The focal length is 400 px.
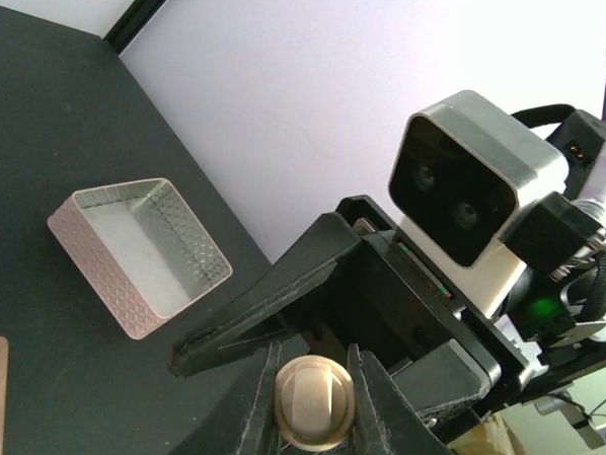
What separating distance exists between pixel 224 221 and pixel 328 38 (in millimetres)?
382

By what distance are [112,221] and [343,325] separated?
435 millimetres

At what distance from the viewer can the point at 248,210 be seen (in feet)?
2.706

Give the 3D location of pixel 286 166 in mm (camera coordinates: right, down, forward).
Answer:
(-33, -119, 784)

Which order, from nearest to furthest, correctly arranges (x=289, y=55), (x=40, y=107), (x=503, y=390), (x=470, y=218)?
(x=470, y=218)
(x=503, y=390)
(x=40, y=107)
(x=289, y=55)

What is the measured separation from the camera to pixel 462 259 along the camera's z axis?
13.0 centimetres

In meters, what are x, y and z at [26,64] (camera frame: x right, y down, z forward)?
(-0.388, -0.229, 0.565)

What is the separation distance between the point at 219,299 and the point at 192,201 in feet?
0.630

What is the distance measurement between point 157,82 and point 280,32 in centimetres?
28.1

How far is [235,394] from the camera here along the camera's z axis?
0.228 ft

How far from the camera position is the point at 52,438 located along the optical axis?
12.87 inches

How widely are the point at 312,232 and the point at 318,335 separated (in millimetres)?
61

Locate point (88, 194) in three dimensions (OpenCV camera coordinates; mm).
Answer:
(-245, -38, 458)

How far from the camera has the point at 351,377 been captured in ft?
0.251

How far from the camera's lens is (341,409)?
0.064 meters

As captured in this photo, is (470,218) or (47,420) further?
(47,420)

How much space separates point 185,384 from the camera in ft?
1.515

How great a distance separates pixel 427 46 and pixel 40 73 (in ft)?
1.978

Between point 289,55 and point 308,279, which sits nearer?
point 308,279

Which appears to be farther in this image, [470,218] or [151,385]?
[151,385]

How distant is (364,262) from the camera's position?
0.532ft

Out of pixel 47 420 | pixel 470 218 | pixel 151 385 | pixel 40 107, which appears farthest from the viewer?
pixel 40 107

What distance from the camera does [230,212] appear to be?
2.551 feet
